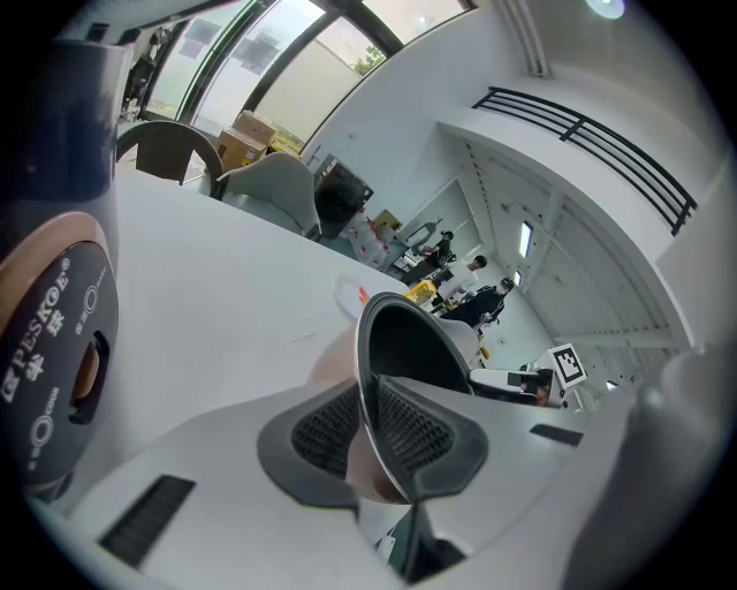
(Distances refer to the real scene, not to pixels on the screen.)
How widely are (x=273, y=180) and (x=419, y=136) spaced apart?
10.025 ft

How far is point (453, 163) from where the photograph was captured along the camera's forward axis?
2.956 metres

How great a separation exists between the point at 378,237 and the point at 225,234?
113.61 inches

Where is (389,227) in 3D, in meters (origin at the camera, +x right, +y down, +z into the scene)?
(0.492, -1.450, 3.668)

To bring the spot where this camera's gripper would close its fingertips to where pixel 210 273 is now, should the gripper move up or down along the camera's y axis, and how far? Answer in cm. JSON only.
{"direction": "up", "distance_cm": 8.4}

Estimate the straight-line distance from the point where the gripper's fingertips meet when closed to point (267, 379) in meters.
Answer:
0.172

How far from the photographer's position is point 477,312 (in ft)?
7.307

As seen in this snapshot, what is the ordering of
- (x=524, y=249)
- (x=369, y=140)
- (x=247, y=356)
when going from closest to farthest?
(x=247, y=356) → (x=369, y=140) → (x=524, y=249)

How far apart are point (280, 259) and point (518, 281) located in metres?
6.779

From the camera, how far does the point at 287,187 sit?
846 millimetres

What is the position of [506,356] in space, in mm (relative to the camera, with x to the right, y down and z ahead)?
(5150, 2329, 5311)

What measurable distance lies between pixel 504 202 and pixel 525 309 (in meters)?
4.271

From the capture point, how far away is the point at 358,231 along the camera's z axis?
2997 mm

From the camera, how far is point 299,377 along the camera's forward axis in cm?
23.1

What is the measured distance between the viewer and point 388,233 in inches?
141.79

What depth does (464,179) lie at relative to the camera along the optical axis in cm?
335.5

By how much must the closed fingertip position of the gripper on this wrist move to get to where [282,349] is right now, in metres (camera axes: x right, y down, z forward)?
(-0.132, 0.028, 0.126)

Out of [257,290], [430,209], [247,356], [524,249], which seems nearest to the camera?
[247,356]

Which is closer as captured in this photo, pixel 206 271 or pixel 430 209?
pixel 206 271

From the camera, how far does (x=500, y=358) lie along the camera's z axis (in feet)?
17.807

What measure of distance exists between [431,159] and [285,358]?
4005 millimetres

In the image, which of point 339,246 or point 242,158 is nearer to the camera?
point 242,158

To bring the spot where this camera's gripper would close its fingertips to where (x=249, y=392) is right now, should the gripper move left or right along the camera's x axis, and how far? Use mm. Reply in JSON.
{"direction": "left", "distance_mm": 149}

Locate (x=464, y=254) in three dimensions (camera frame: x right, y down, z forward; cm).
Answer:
(359.4, -147.5, 590.9)

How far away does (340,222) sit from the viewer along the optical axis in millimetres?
2376

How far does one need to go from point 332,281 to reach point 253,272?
7.17 inches
